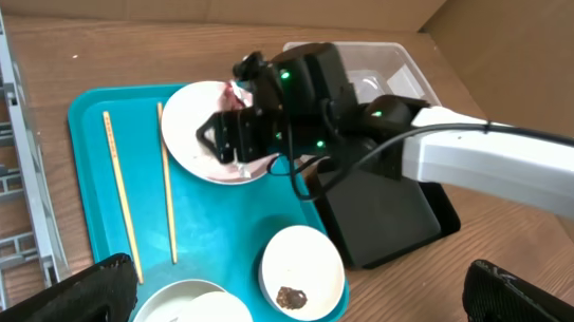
The small brown food scrap at (292, 299) is the goal: which vertical direction on screen gets the dish rack at (7, 183) there?
Answer:
Down
Answer right or left: where is the dish rack at (7, 183) relative to the small brown food scrap at (292, 299) in the photo?
Answer:
Left
Hey, if I nudge the gripper 600 millimetres forward, are the fingertips going to end up past the small brown food scrap at (292, 299)? Return a boolean.
Answer:
True
